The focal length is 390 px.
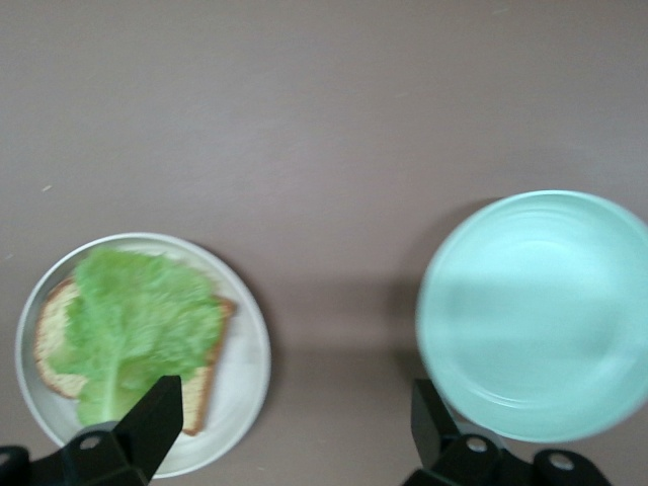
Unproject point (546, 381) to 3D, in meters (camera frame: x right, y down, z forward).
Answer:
(0.183, 0.114, 0.324)

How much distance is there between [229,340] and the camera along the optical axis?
323mm

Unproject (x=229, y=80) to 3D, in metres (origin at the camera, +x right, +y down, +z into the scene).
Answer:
(-0.078, -0.133, 0.315)

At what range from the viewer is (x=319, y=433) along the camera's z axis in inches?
13.25

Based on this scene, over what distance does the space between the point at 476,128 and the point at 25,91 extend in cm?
36.8

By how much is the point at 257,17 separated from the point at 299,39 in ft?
0.124

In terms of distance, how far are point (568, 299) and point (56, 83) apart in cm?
45.5

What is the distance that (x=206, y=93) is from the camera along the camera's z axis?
1.037ft

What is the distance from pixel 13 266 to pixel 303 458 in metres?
0.296

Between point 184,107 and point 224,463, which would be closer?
point 184,107

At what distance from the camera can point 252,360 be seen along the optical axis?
318mm

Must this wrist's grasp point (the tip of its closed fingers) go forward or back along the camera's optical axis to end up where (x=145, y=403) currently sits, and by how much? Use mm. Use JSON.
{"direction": "back", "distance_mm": 39}

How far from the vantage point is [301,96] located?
31.6 cm

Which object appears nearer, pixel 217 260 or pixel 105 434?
pixel 105 434

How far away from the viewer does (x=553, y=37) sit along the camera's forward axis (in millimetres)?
311

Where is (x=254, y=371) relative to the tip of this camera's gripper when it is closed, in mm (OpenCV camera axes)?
(-47, 42, 152)

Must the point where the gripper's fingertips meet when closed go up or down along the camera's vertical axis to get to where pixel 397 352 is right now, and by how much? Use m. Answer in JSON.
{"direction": "down", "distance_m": 0.031}

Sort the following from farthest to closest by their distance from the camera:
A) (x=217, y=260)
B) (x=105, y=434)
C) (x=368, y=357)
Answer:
1. (x=368, y=357)
2. (x=217, y=260)
3. (x=105, y=434)

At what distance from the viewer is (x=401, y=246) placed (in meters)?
0.322

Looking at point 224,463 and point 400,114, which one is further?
point 224,463

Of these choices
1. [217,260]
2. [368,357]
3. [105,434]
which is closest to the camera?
[105,434]

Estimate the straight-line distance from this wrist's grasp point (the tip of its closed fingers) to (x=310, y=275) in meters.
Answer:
0.166

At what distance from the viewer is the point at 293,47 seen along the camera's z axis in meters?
0.313

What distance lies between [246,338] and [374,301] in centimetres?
10.9

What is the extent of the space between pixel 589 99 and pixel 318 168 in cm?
22.7

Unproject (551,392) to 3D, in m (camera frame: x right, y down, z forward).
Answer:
(0.187, 0.123, 0.323)

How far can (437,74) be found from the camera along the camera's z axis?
0.313 metres
